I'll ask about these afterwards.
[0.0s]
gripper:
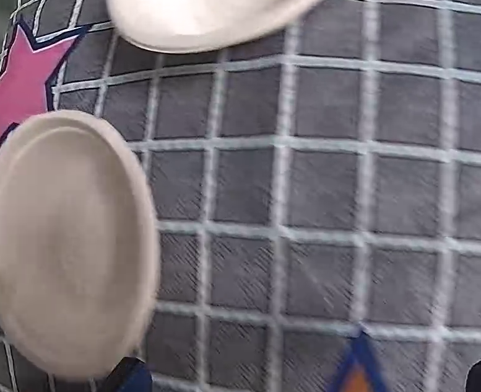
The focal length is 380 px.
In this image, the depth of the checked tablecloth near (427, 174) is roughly 159 millimeters.
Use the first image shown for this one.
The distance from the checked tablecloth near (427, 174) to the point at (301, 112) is 66 millimeters.
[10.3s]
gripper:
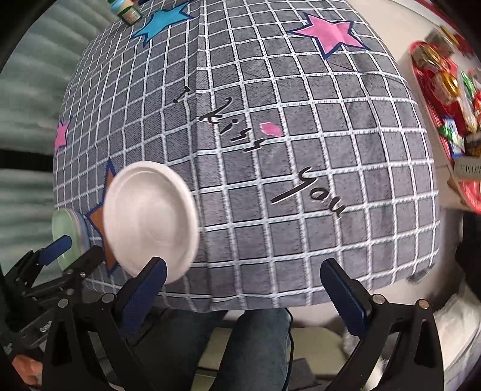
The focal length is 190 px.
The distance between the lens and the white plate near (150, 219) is 215 millimeters.
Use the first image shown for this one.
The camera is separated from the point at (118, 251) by 199 millimeters.
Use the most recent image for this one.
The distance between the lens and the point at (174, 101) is 212 millimeters.
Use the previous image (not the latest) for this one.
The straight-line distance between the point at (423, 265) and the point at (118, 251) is 156 millimeters.
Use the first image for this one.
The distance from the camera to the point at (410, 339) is 155 millimeters.
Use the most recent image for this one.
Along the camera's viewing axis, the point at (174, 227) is 209 millimeters out.
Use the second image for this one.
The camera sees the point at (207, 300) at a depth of 215 millimeters.
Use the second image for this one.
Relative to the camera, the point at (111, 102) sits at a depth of 235 millimeters.
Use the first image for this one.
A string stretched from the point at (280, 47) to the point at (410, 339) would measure 158 millimeters.
